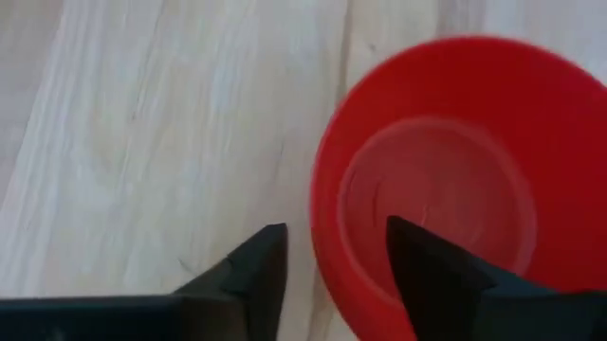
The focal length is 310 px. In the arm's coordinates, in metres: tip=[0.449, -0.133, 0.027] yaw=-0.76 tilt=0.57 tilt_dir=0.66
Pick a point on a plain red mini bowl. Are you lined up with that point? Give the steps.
Plain red mini bowl: at (462, 150)
Where the gripper would land: (323, 229)
Error right in the picture ≈ 0.065 m
Error up in the picture ≈ 0.037 m
Picture right, in the arm's axes = (cos(yaw), sin(yaw)) = (cos(-0.76), sin(-0.76)) = (0.725, -0.689)
Picture up, in the arm's axes = (-sin(yaw), cos(yaw)) = (0.689, 0.725)
Move = error right × picture right + error up × picture up = 0.065 × (0.725, -0.689) + 0.037 × (0.689, 0.725) = (0.073, -0.018) m
Goal = tip + move = (0.449, -0.133) + (0.073, -0.018) = (0.522, -0.151) m
Length of the move = √(0.073² + (-0.018)²) = 0.075 m
Lined up (within 0.02 m)? 0.075 ≥ 0.02, so no
